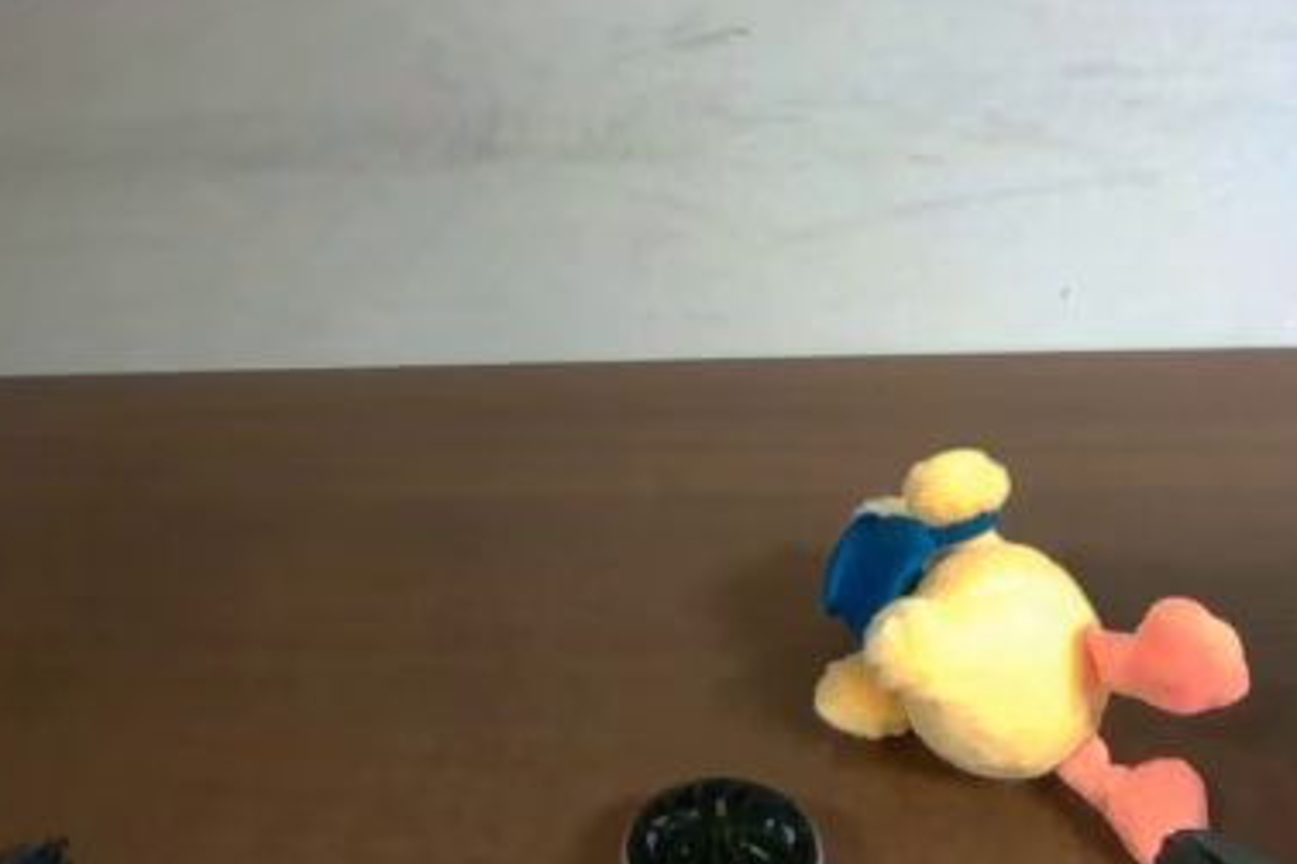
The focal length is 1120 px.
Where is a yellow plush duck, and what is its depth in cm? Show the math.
Position in the image: (989, 666)
Edges: (833, 556), (1182, 711)
Apparent size = √((1182 − 833)² + (711 − 556)²) = 382 px
Actual size ≈ 10.9 cm
Depth = focal length × actual size / apparent size = 1120 × 10.9 / 382 = 32.0 cm
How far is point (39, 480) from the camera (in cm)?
55.4
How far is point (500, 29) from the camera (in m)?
0.548
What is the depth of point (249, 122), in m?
0.584
